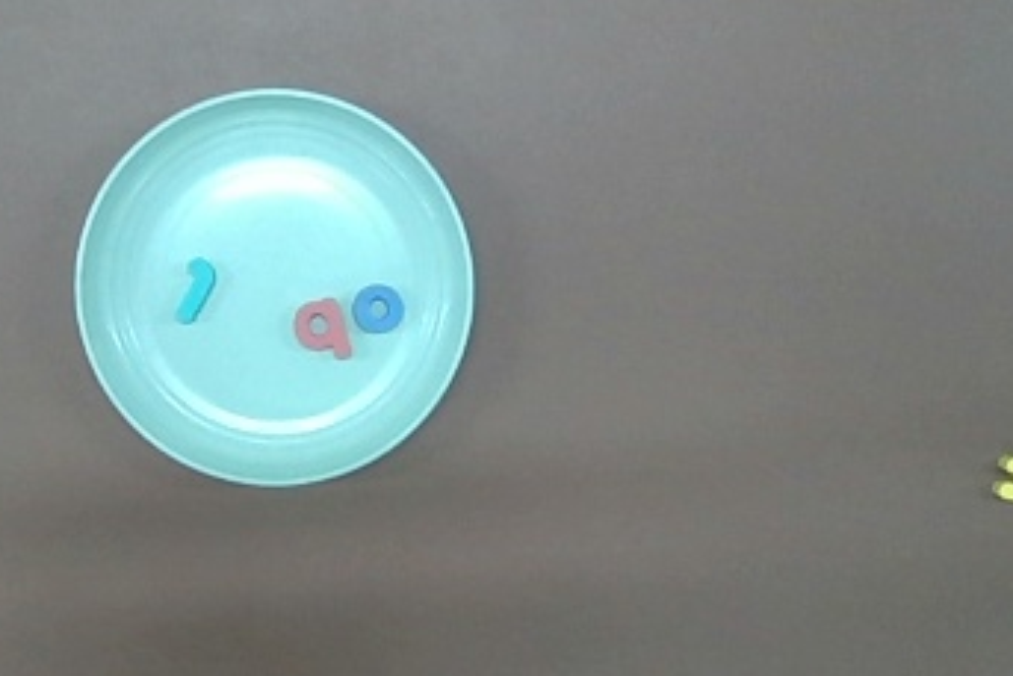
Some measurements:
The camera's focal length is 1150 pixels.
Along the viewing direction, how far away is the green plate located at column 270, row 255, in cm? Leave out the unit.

58.8

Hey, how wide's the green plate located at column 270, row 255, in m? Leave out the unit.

0.196

